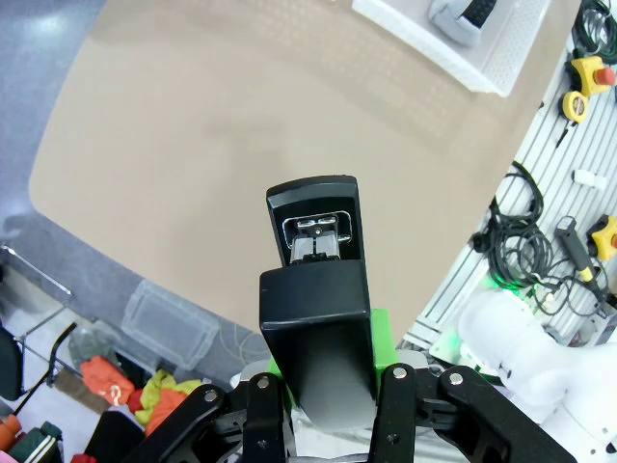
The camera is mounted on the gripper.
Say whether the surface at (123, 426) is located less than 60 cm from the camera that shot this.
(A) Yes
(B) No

(B) No

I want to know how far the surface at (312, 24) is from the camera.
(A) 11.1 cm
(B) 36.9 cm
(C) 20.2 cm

(B) 36.9 cm

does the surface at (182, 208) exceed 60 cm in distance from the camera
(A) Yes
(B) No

(B) No

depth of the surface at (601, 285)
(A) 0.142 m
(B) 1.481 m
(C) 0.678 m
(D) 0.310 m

(C) 0.678 m

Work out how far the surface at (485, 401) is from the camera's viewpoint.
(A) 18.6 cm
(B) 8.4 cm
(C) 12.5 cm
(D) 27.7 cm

(B) 8.4 cm

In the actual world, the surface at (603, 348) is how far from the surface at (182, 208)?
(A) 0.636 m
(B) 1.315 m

(A) 0.636 m

